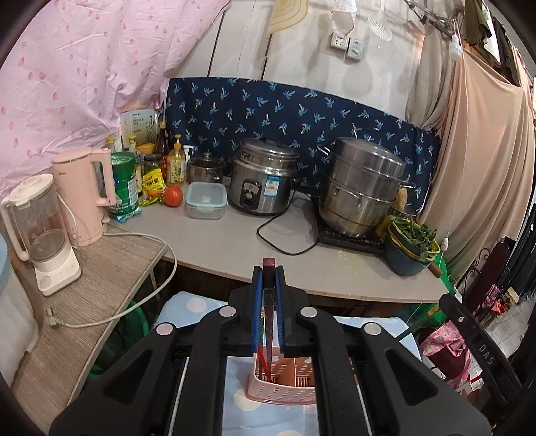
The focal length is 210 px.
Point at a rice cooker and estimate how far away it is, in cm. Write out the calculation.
Position in the image: (263, 183)
Endpoints: (232, 173), (292, 181)
Size in pixels = √((292 − 232)² + (181 − 173)²) = 61 px
True size ≈ 22.4 cm
Depth = focal length × true size / size in pixels = 210 × 22.4 / 61 = 77.1 cm
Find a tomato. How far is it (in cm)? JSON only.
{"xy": [173, 196], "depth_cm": 69.9}
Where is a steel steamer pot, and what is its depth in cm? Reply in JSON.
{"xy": [363, 188], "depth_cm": 60.1}
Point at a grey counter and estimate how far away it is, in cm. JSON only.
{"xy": [208, 241], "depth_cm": 59.9}
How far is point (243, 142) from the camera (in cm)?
72.5
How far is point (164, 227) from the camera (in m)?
0.603
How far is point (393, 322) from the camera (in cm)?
47.0
